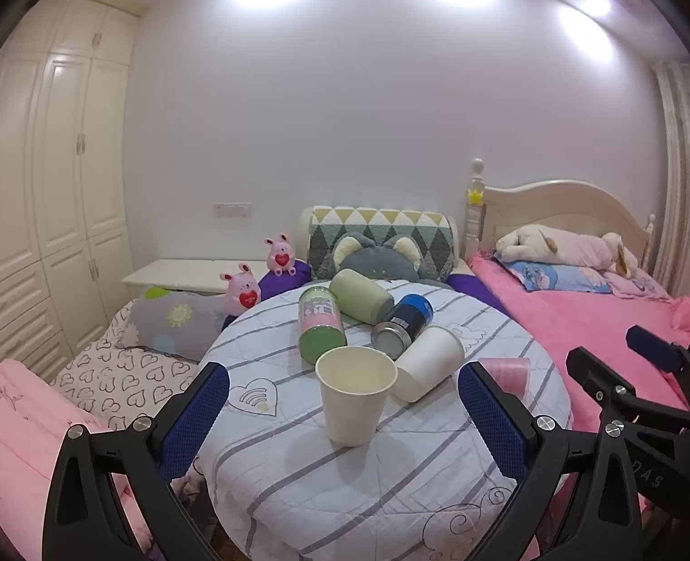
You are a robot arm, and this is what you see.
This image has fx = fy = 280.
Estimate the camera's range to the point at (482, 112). approximately 106.4 centimeters
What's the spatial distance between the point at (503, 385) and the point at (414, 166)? approximately 117.6 centimeters
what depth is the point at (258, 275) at approximately 128.9 centimeters
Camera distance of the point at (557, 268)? approximately 100.6 centimeters
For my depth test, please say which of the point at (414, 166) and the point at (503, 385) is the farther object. the point at (414, 166)
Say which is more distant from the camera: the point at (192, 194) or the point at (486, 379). the point at (192, 194)
